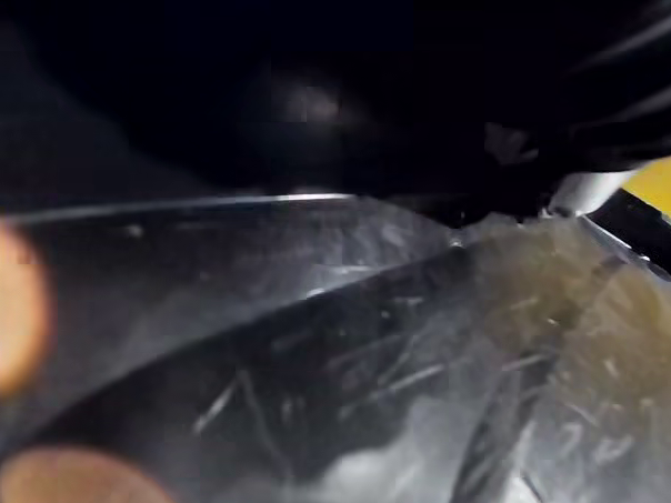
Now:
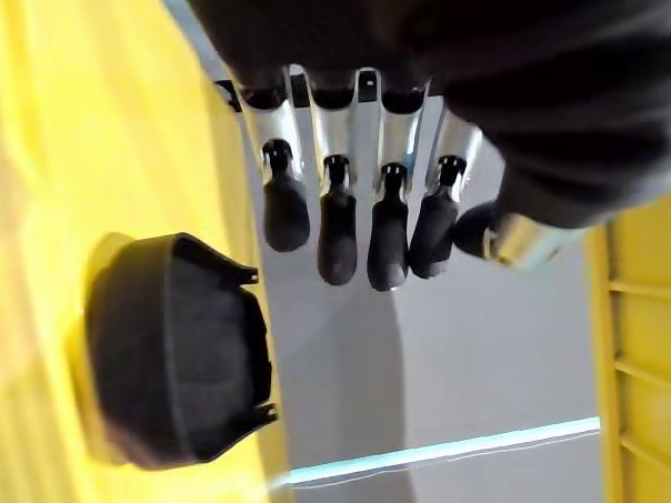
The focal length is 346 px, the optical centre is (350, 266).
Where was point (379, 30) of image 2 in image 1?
on the gripper
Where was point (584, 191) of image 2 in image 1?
on the gripper
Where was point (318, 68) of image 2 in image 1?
on the gripper
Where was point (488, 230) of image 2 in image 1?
on the gripper
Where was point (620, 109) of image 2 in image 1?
on the gripper
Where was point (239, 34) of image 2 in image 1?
on the gripper
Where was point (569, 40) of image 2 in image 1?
on the gripper
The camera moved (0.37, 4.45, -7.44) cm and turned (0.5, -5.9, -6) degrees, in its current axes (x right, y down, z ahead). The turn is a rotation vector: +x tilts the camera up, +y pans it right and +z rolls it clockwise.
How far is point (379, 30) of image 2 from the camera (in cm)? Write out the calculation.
In image 1: it moves with the camera, so can't triangulate
Depth ≈ 5.8 cm
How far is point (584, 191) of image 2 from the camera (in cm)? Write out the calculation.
In image 1: it moves with the camera, so can't triangulate
Depth ≈ 6.3 cm
